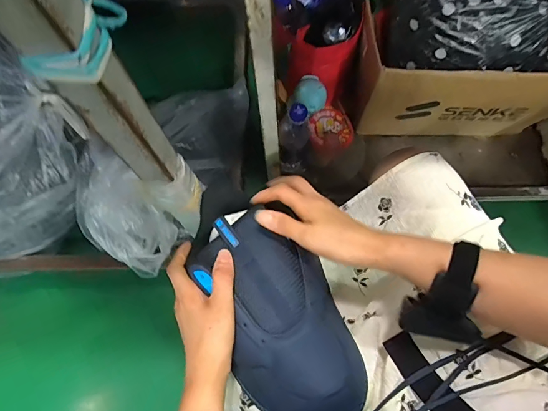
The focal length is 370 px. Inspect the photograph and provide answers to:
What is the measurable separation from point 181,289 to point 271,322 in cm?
10.0

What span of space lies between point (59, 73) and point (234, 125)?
2.243 ft

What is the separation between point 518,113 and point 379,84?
315 mm

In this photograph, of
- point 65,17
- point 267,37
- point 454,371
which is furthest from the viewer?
point 454,371

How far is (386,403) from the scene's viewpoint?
0.386 m

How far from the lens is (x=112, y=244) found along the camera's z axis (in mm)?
726

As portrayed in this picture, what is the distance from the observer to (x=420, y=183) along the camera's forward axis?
454 mm

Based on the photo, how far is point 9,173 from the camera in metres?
0.718

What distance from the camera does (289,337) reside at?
1.255 feet

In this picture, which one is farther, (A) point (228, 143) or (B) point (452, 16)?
(A) point (228, 143)

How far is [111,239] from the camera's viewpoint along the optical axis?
72.7cm

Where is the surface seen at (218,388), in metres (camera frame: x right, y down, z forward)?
(-0.051, 0.168, 0.349)

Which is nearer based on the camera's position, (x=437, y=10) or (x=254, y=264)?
(x=254, y=264)

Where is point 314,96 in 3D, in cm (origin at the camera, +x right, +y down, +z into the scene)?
(7.8, -20.8, 70.9)

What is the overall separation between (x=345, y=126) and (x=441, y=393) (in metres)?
0.507

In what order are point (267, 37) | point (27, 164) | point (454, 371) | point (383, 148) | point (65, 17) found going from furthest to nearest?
point (383, 148)
point (27, 164)
point (454, 371)
point (267, 37)
point (65, 17)

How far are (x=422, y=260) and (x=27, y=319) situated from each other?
111.2 centimetres

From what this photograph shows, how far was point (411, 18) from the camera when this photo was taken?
660 millimetres

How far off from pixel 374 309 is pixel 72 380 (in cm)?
119.8

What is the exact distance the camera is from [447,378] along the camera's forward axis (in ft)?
1.279

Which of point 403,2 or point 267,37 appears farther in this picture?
point 403,2

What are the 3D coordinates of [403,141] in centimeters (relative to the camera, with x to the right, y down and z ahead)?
(30.6, -15.2, 87.9)

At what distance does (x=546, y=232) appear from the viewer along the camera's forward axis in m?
1.085
